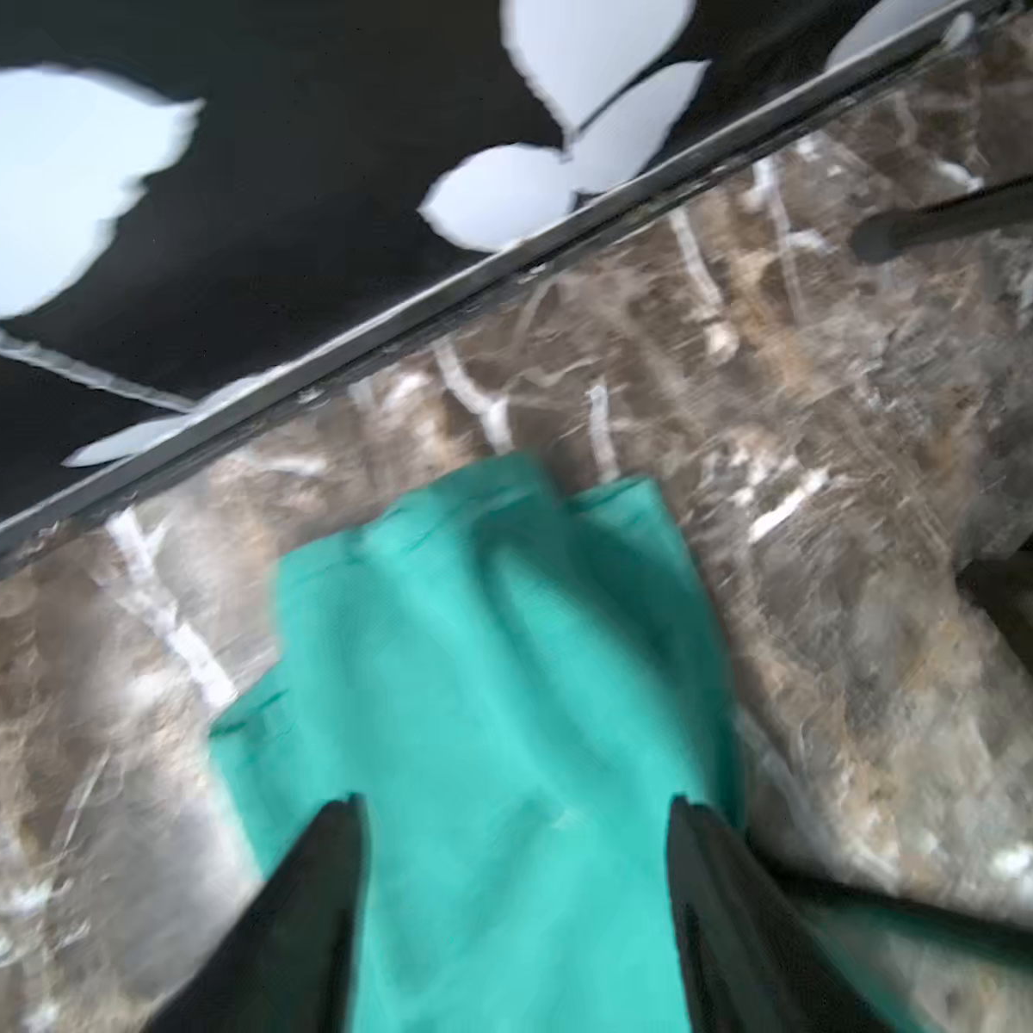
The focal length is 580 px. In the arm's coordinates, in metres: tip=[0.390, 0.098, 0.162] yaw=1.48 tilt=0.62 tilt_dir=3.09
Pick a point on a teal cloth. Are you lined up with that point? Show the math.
Teal cloth: at (500, 683)
Spot straight below the gripper: (534, 714)
Offset right in the picture: about -0.011 m
Offset up in the picture: about 0.009 m
Picture right, in the arm's axes = (cos(yaw), sin(yaw)) = (cos(1.48), sin(1.48)) = (0.091, 0.996)
Picture up, in the arm's axes = (-sin(yaw), cos(yaw)) = (-0.996, 0.091)
Move = offset right * picture right + offset up * picture up = -0.011 * (0.091, 0.996) + 0.009 * (-0.996, 0.091) = (-0.010, -0.010) m
New position = tip + move = (0.390, 0.098) + (-0.010, -0.010) = (0.380, 0.088) m
Length of the move = sqrt((-0.010)^2 + (-0.010)^2) = 0.014 m
Lined up (within 0.02 m)? 0.014 < 0.02, so yes
